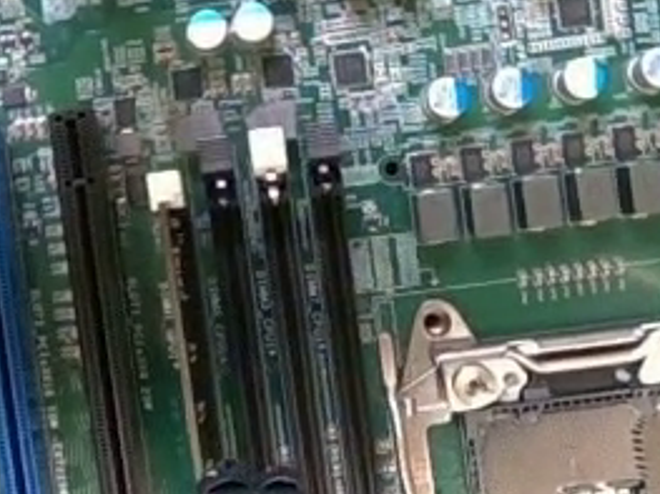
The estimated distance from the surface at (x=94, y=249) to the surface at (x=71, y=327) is 2.0 centimeters.
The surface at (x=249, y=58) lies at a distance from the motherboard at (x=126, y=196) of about 3.8 centimeters.
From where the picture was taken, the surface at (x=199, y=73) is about 20.3 centimeters away.
